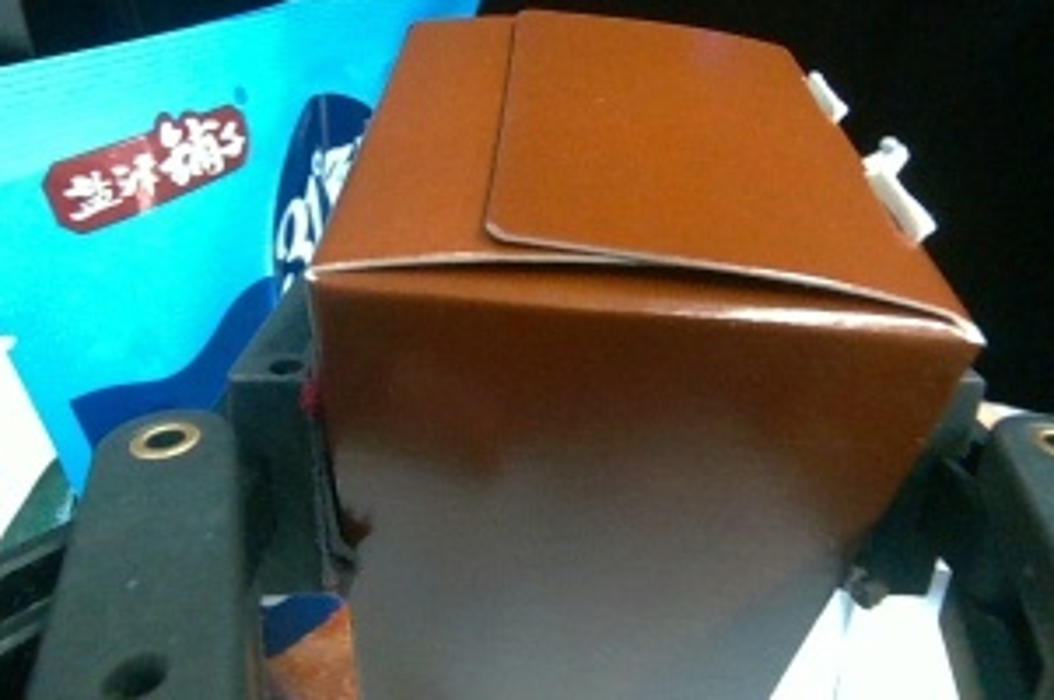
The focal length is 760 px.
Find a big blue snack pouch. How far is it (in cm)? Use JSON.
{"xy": [127, 166], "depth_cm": 13.1}
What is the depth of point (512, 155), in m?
0.07
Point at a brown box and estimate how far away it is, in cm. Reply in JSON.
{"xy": [649, 341], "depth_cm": 6.2}
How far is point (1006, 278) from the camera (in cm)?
100.2
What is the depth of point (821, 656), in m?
0.32
